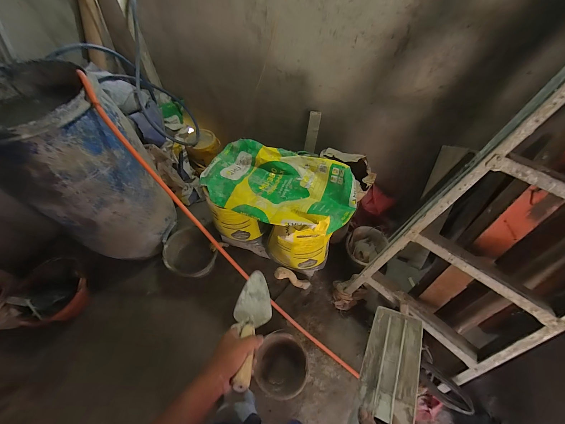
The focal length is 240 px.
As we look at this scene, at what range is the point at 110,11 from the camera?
47.27 inches

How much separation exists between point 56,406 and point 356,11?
6.959 feet

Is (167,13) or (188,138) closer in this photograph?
(167,13)

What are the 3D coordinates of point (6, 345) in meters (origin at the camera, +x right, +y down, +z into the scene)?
(-1.403, 0.680, 1.210)

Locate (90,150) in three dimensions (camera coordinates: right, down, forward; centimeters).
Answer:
(-66.3, -21.4, 82.3)

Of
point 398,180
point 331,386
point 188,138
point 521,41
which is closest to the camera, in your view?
point 521,41

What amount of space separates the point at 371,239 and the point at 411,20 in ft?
3.49

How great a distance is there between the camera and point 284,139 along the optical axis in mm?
1394

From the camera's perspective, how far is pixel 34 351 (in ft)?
3.97

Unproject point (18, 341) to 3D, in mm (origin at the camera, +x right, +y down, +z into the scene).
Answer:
(-1367, 668, 1229)

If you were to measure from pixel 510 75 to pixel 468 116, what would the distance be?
180 mm

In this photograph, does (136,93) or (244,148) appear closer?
(244,148)

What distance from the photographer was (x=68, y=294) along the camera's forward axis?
1.12 metres

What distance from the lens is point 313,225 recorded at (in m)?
0.84

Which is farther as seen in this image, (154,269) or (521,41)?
(154,269)

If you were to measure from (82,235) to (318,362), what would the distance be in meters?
1.25

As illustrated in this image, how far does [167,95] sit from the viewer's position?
1540mm

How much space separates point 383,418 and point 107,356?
143.7 cm

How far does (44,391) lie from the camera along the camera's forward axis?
1121mm

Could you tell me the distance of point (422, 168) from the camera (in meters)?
1.24

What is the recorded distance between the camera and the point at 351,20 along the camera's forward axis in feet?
3.03

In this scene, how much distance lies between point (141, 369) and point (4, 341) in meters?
0.74

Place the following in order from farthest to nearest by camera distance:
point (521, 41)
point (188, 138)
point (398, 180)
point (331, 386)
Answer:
point (188, 138), point (398, 180), point (331, 386), point (521, 41)
